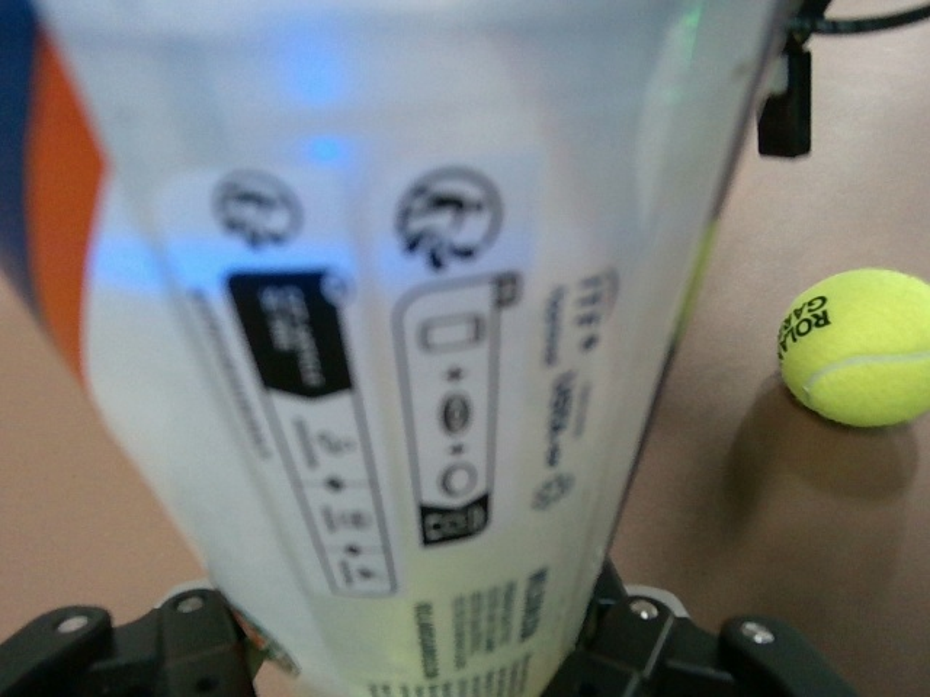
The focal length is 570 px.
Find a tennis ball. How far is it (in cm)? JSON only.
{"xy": [853, 334], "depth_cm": 22.6}
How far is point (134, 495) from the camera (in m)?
0.238
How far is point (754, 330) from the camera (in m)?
0.309
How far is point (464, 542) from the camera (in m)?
0.066
